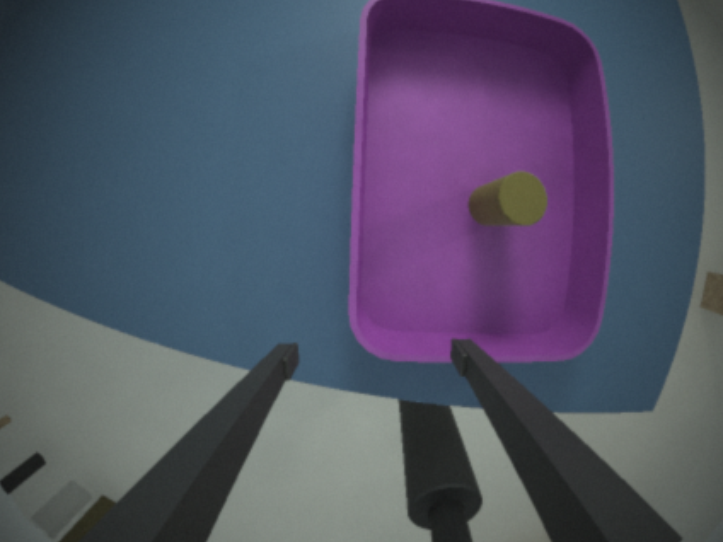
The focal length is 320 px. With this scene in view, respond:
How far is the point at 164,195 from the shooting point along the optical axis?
0.917 feet

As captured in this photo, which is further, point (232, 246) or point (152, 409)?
point (152, 409)

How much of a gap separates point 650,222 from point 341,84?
1.162 ft

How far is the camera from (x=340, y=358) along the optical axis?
0.290m

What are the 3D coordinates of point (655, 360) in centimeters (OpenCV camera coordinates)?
(36.7, 10.6, 26.9)

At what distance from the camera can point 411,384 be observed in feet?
0.948

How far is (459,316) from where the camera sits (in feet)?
0.901

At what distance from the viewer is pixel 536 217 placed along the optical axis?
186mm

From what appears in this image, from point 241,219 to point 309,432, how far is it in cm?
98.6

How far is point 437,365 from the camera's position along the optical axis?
28.5 centimetres

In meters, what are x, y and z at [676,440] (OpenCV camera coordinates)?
(1.736, 0.901, 0.965)

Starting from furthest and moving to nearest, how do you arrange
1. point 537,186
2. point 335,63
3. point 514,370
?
point 514,370
point 335,63
point 537,186

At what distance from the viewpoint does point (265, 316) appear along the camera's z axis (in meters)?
0.289

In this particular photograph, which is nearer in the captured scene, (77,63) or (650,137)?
(650,137)

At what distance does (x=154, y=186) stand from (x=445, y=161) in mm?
288

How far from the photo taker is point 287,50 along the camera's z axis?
0.254m

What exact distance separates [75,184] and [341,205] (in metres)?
0.351

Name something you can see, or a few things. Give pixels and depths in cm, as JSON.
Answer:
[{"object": "cylinder", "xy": [508, 201], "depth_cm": 18.6}, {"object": "bin", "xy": [462, 133], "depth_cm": 25.4}]
